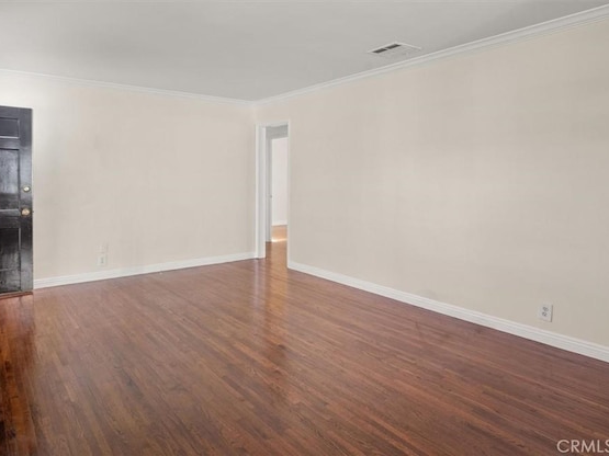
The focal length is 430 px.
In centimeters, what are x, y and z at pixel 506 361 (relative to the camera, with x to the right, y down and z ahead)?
(147, 97, 315)

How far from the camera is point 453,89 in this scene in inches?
160

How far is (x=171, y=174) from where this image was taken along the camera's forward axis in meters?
5.89

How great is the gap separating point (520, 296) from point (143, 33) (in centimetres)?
383

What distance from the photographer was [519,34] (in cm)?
351

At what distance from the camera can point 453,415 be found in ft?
7.89

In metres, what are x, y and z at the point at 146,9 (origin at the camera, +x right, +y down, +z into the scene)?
(-1.12, -1.55, 2.97)

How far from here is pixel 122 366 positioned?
2918 mm

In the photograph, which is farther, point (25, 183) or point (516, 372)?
point (25, 183)

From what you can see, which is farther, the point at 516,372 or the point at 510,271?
the point at 510,271

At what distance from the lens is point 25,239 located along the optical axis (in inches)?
186

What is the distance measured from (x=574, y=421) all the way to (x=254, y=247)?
5.13 m

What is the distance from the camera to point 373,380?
280 cm

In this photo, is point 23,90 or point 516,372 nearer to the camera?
point 516,372

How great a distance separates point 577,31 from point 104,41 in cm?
378

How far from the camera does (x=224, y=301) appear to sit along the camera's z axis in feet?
14.7

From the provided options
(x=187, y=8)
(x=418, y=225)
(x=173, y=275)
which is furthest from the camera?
(x=173, y=275)

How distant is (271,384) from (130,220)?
3.70 meters

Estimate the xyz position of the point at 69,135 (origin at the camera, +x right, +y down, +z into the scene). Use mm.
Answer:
(-2808, -1108, 4979)

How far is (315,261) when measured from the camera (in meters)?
5.80

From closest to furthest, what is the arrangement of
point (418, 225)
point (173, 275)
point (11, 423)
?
1. point (11, 423)
2. point (418, 225)
3. point (173, 275)

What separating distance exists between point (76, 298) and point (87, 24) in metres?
2.77

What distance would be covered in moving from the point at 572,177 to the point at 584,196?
17 centimetres
